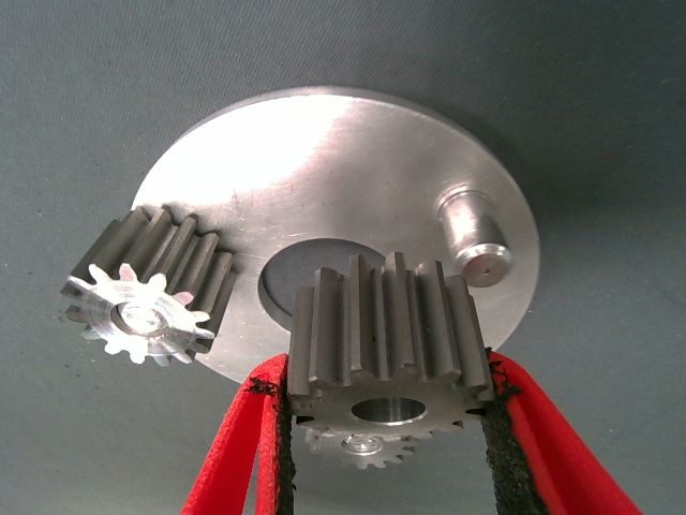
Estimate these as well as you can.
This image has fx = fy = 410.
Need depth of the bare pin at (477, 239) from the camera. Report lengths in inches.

4.0 in

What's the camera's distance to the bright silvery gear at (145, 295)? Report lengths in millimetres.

106 mm

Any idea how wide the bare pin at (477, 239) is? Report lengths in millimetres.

14 mm

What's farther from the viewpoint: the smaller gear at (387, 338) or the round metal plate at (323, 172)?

The round metal plate

